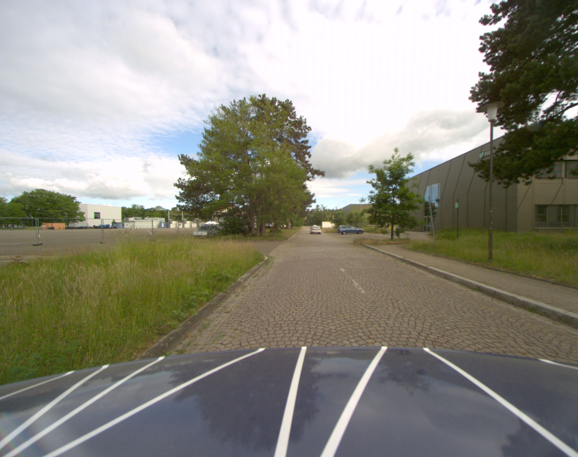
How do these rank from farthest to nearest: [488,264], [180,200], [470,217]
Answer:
[180,200] → [470,217] → [488,264]

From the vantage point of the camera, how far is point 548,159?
28.5ft

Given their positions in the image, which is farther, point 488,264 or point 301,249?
point 301,249

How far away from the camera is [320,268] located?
885 centimetres

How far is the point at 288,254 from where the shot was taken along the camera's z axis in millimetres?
13642

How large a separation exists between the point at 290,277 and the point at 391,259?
20.7 ft

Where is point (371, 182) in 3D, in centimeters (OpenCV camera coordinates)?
(747, -414, 2087)

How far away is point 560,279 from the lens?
5.63 m

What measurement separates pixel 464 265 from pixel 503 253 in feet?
7.81

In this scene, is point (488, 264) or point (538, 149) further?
point (538, 149)

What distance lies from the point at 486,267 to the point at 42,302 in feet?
36.4

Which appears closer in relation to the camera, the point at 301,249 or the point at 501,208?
the point at 301,249

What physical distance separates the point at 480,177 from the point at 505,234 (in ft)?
36.5

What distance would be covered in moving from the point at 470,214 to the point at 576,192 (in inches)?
326

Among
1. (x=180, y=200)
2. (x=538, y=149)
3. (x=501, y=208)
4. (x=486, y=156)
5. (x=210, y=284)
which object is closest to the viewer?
(x=210, y=284)

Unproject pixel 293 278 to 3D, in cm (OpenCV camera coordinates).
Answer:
(17, 158, 753)

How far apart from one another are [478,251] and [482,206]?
19.6 m

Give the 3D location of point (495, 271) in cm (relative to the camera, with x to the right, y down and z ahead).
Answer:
(655, 134, 709)

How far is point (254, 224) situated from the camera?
25.0 m

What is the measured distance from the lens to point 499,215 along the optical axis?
73.3 ft

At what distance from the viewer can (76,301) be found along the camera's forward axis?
13.3 ft

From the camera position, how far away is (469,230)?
22.2 m

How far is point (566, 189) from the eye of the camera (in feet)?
64.9
